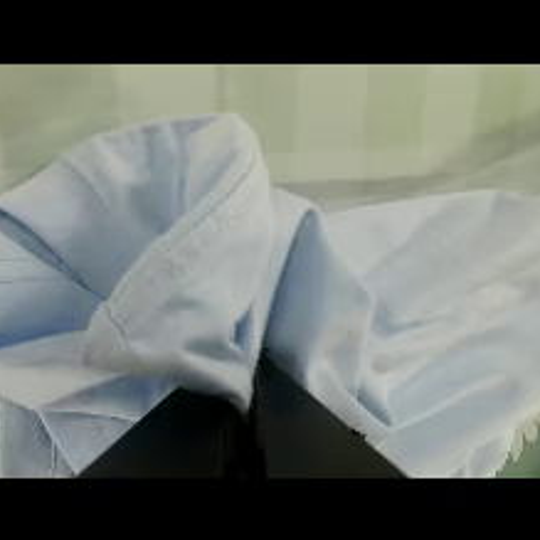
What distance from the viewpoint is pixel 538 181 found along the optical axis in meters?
0.368

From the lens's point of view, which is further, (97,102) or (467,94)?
(467,94)

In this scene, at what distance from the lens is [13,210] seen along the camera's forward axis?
19.1 centimetres

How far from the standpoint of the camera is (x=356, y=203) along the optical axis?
285 millimetres

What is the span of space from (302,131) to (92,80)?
9.3 cm

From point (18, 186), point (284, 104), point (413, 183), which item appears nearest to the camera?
point (18, 186)

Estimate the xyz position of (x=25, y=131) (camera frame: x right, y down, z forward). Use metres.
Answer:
(-0.080, -0.045, 0.192)

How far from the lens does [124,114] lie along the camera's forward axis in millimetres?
210

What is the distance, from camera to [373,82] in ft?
0.893

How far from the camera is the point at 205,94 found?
0.226 metres

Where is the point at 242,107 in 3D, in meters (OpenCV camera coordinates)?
(-0.011, -0.065, 0.237)

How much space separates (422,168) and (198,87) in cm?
13.4

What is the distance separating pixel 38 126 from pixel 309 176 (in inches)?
4.63

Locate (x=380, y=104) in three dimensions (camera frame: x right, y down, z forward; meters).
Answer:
(0.051, -0.077, 0.278)

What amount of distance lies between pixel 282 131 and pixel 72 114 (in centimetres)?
8.8

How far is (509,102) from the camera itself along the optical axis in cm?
33.2

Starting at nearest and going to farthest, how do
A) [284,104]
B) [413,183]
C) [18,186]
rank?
[18,186] < [284,104] < [413,183]

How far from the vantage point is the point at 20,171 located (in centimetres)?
19.4

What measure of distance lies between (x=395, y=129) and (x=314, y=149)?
0.164ft

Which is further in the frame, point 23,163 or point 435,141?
point 435,141

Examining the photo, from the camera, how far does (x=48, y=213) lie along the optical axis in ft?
0.641

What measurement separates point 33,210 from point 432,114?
200 mm

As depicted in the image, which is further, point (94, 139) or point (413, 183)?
point (413, 183)
